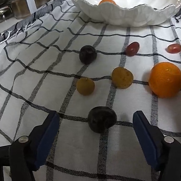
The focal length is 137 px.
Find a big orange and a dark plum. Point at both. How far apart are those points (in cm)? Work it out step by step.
Big orange: pixel (165, 79), depth: about 14.1 cm
Dark plum: pixel (102, 119), depth: about 12.6 cm
Difference in the image plane: about 8.2 cm
Depth difference = 14.1 - 12.6 = 1.5 cm
Total distance = sqrt(difference in the image plane^2 + depth difference^2) = sqrt(8.2^2 + 1.5^2) = 8.3 cm
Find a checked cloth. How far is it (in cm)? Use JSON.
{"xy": [19, 68], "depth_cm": 21.9}
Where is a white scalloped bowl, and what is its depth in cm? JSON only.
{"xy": [142, 15], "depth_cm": 21.8}
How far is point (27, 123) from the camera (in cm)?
14.5
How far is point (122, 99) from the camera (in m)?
0.163
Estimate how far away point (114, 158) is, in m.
0.116
